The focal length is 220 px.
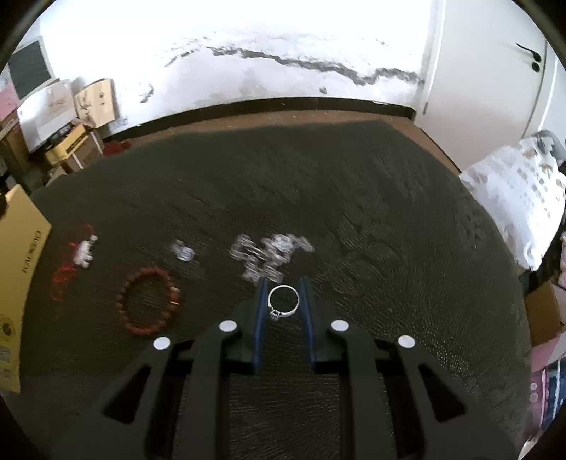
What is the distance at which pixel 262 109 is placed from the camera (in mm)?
1299

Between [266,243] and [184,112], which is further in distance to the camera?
[184,112]

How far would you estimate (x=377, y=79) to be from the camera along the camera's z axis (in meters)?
1.138

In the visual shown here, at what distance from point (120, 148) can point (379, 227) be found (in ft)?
5.254

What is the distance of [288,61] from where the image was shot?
104.4cm

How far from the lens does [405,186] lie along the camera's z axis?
229 mm

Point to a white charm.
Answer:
(83,251)

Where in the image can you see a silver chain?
(269, 251)

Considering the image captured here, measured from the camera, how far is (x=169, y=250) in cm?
18.0

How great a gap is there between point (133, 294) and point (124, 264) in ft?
0.123

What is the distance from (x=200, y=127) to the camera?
4.099 ft

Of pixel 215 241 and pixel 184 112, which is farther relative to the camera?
pixel 184 112

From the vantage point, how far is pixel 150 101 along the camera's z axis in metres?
1.081

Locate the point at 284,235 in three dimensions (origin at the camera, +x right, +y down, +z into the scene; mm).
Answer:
(0, 3, 189)

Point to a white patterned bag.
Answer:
(513, 198)

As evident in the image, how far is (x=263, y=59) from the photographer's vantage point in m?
1.020

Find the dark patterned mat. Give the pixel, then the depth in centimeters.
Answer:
[354,212], 20.3 centimeters

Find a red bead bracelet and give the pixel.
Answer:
[147, 301]

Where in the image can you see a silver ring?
(283, 301)

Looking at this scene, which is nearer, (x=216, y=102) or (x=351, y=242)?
(x=351, y=242)

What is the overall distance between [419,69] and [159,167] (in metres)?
1.782

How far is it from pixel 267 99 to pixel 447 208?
137.5cm

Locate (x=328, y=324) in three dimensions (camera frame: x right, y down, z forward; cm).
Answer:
(1.8, 3.7, 8.1)
